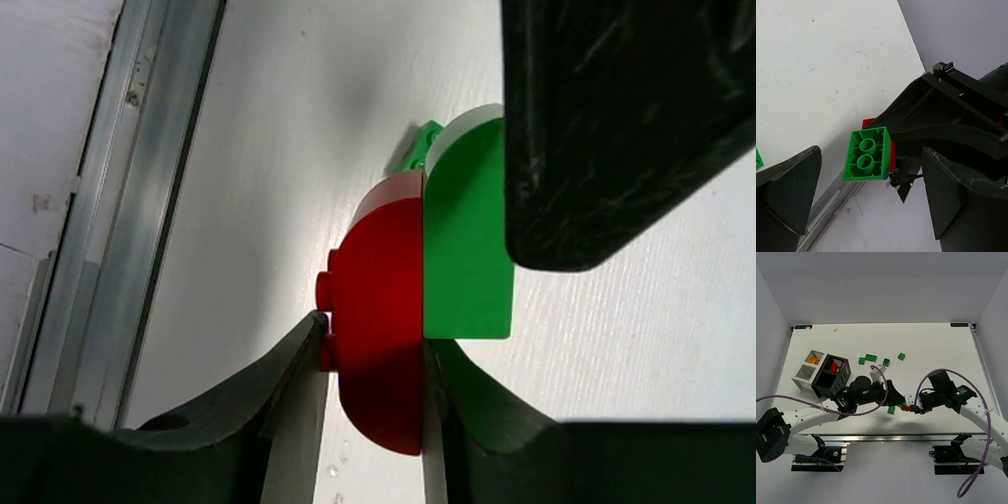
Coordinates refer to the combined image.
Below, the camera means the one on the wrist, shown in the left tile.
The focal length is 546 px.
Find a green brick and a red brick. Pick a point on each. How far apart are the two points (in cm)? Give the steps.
Green brick: at (469, 252), depth ≈ 11.0 cm
Red brick: at (383, 327), depth ≈ 11.6 cm
Gap in the image plane ≈ 2.4 cm
Depth gap = 11.6 − 11.0 = 0.6 cm
Total distance = √(gap in the image plane² + depth gap²) = √(2.4² + 0.6²) = 2.5 cm
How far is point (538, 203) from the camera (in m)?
0.07
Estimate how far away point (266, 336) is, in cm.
26.2
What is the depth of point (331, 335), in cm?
12.2
